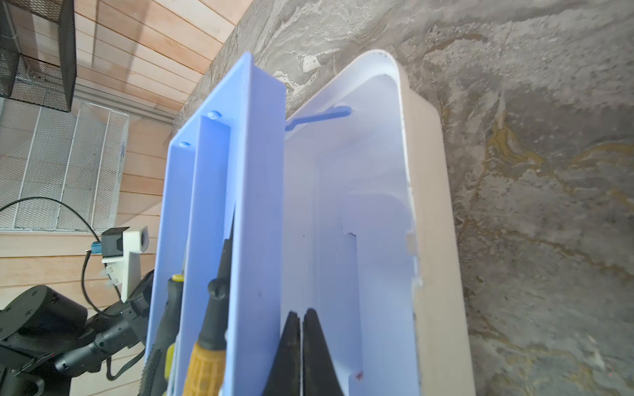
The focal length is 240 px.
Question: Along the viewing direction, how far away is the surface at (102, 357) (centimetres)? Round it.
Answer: 29 centimetres.

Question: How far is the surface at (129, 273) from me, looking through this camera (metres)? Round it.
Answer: Depth: 0.29 metres.

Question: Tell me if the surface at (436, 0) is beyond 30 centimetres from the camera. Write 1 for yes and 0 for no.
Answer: 0

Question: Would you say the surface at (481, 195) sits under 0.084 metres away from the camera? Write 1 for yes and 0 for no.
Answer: 0

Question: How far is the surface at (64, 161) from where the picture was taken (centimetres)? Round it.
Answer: It's roughly 56 centimetres from the lens.

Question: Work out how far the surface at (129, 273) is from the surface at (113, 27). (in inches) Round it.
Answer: approx 22 inches

